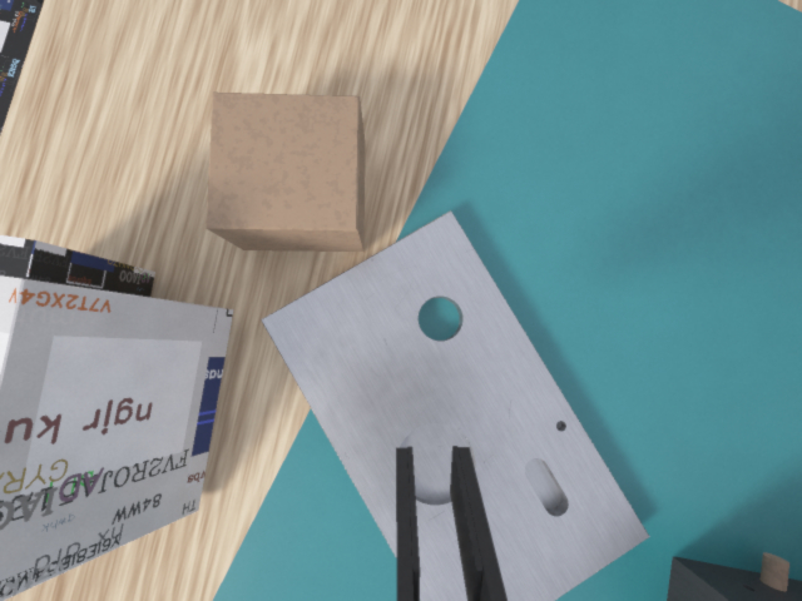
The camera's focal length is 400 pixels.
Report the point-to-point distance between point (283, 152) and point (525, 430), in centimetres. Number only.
17

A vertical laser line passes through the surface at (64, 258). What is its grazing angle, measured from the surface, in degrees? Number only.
0

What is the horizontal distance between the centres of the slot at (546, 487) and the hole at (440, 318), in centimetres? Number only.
10

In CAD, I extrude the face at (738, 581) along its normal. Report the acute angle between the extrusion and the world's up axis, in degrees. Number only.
89

